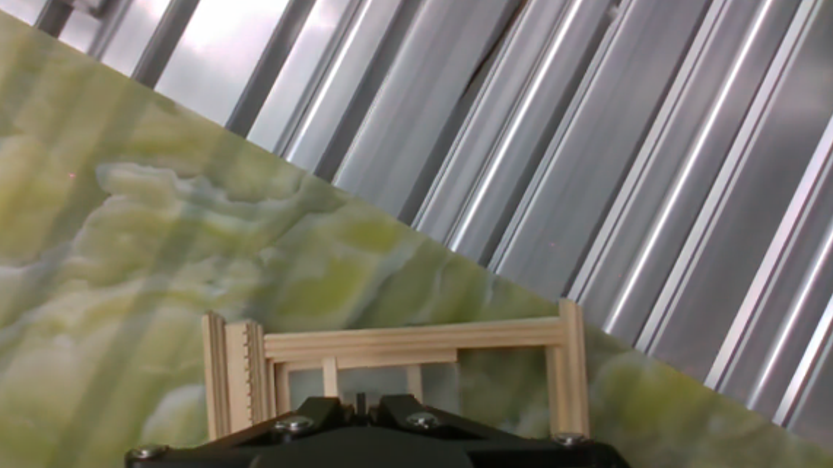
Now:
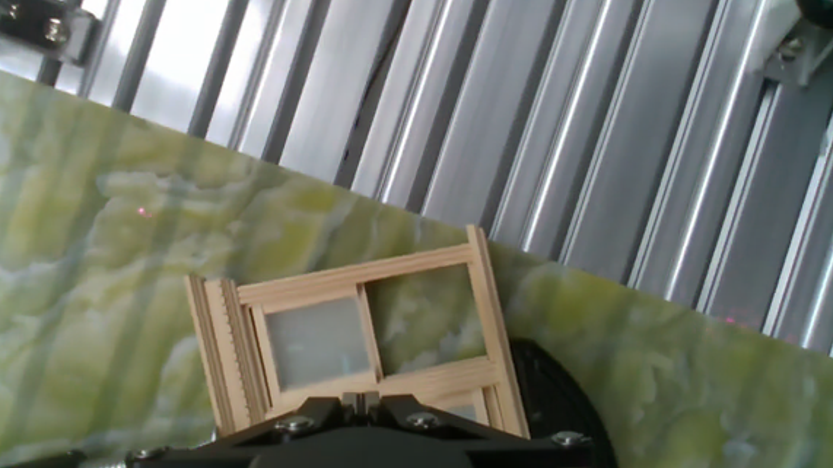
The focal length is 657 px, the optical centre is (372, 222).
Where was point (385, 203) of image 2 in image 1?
[455, 252]
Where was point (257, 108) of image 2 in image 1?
[316, 112]
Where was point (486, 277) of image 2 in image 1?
[578, 366]
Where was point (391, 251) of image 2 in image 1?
[454, 312]
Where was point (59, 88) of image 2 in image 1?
[63, 40]
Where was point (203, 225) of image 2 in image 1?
[227, 246]
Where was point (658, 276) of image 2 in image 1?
[745, 380]
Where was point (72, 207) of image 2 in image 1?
[57, 199]
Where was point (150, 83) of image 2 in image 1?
[186, 59]
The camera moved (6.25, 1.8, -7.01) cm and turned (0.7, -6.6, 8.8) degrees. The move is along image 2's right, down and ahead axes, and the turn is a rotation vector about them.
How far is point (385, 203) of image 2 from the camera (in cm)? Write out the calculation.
In image 1: (455, 252)
Lens distortion: small
Without the rotation = (455, 252) rotated by (-0.7, 6.6, -8.8) degrees = (538, 242)
Disparity in x = 538 − 385 = 153 px
Pixels from centre = 538 − 372 = 166 px
Depth = (focal length × move right − pixels from centre × move ahead) ÷ disparity = (657 × 6.25 − 166 × (-7.01)) ÷ 153 = (4106.25 − (-1163.66)) ÷ 153 = 5269.91 ÷ 153 = 34.4 cm
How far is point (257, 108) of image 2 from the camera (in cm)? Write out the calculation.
In image 1: (316, 112)
Lens distortion: small
Without the rotation = (316, 112) rotated by (-0.7, 6.6, -8.8) degrees = (376, 125)
Disparity in x = 376 − 257 = 119 px
Pixels from centre = 376 − 372 = 4 px
Depth = (focal length × move right − pixels from centre × move ahead) ÷ disparity = (657 × 6.25 − 4 × (-7.01)) ÷ 119 = (4106.25 − (-28.04)) ÷ 119 = 4134.29 ÷ 119 = 34.7 cm
